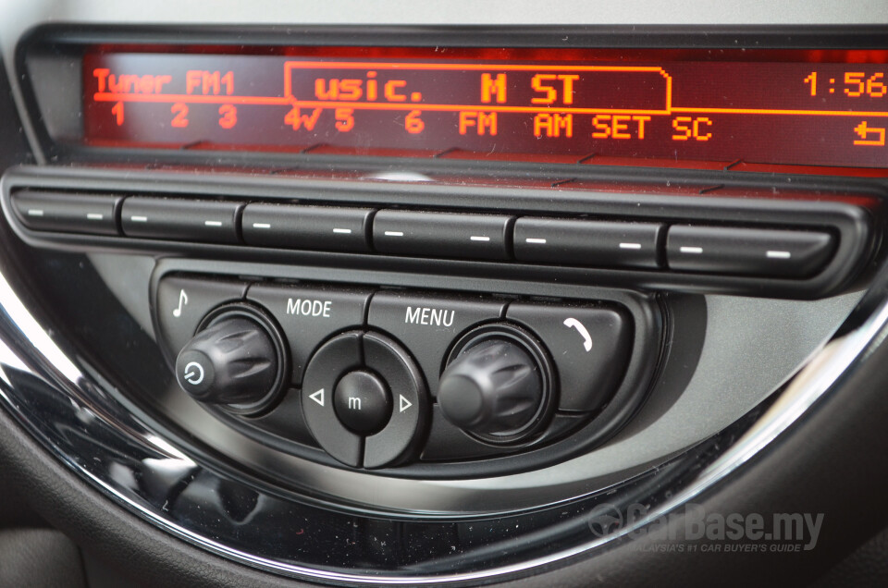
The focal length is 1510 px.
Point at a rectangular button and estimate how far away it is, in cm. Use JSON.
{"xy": [747, 251], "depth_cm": 24.2}
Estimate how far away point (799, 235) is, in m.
0.240
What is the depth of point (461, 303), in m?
0.266
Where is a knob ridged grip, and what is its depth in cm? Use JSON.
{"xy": [491, 388], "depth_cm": 24.6}
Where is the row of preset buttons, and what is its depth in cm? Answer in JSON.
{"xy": [434, 235], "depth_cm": 26.1}
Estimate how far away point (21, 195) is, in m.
0.299
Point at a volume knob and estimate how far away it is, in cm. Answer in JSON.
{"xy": [233, 362], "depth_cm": 27.0}
